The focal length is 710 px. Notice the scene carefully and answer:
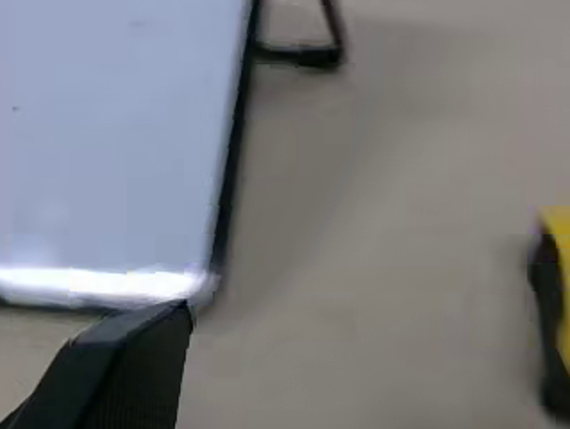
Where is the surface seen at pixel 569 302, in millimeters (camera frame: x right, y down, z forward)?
(79, 25, 190)

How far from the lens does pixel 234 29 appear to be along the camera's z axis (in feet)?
0.80

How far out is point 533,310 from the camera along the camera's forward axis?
21.1cm

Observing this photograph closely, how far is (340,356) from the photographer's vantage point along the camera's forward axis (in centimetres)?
20.2

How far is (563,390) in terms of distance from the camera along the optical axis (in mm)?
178

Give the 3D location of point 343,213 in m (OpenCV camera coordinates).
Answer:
(0.021, 0.000, 0.250)

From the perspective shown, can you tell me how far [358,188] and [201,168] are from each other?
0.06 metres

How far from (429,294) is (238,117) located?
0.277 feet

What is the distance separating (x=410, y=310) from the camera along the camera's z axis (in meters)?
0.21

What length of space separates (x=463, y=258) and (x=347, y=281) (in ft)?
0.13

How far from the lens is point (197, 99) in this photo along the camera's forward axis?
0.23m

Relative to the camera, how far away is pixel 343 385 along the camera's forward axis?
193 mm

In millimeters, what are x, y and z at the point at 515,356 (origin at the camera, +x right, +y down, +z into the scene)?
(67, 41, 198)

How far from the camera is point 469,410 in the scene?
185 millimetres

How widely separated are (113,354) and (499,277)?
6.70 inches

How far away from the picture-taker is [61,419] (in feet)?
0.22

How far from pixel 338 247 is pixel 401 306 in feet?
0.11
